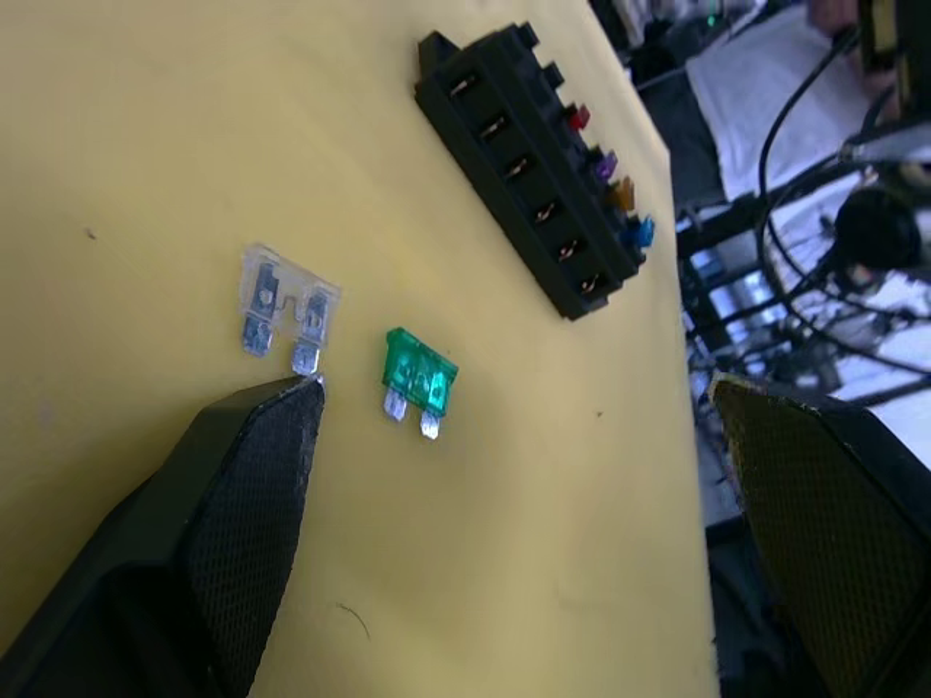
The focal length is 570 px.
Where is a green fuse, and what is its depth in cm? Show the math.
Pixel: (418, 378)
Endpoints: (402, 421), (424, 344)
Apparent size = √((424 - 402)² + (421 - 344)²) = 80 px
Physical size ≈ 1.8 cm
Distance = focal length × physical size / apparent size = 570 × 1.8 / 80 = 12.8 cm
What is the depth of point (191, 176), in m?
0.098
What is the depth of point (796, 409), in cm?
7.6
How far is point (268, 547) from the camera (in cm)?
7.3
